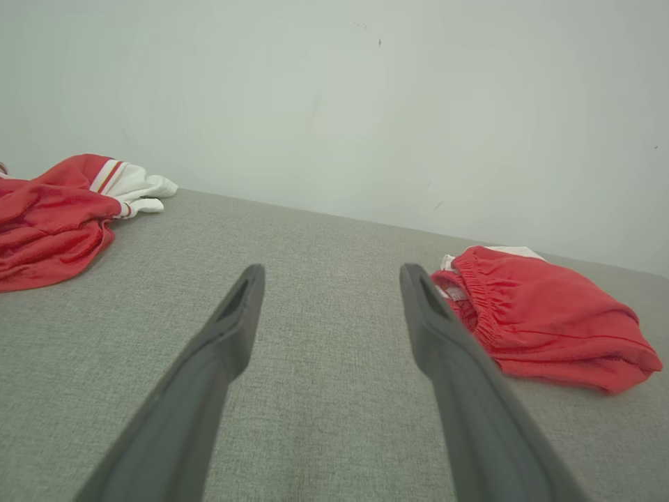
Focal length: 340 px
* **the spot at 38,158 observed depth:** 60.7 centimetres.
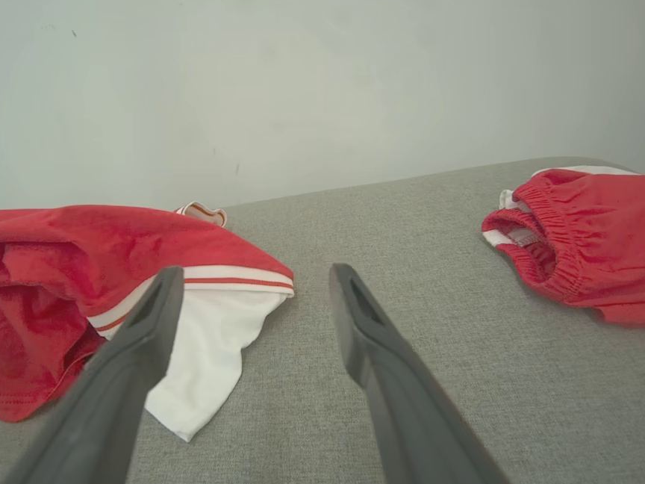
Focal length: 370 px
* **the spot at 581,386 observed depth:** 20.2 centimetres.
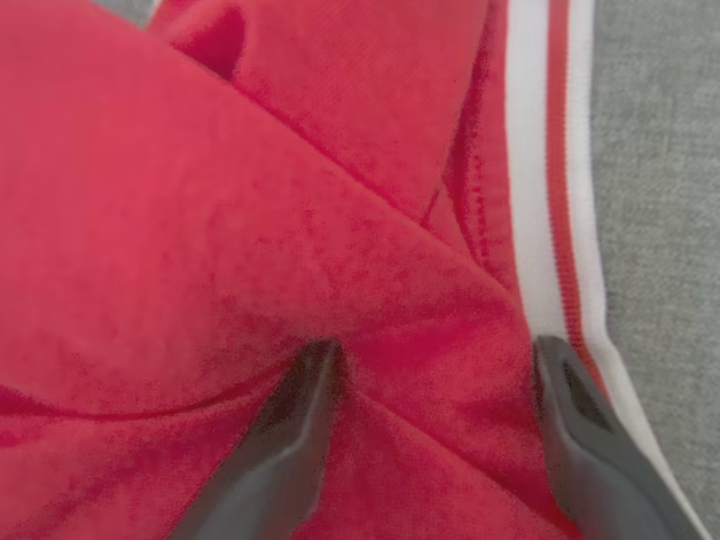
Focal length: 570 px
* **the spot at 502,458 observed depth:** 9.5 centimetres.
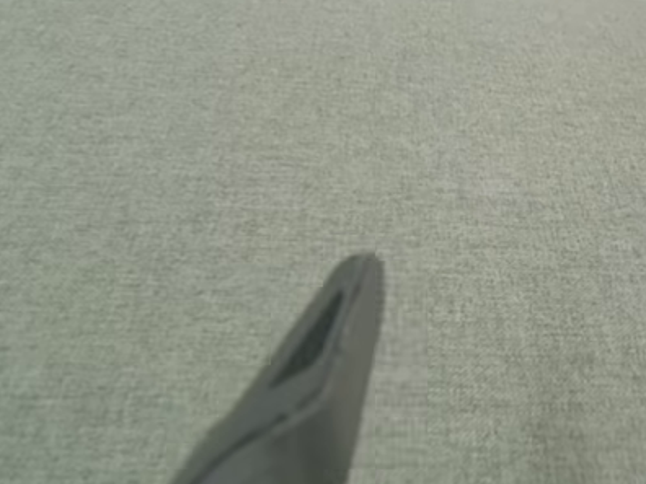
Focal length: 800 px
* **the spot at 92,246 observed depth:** 19.8 centimetres.
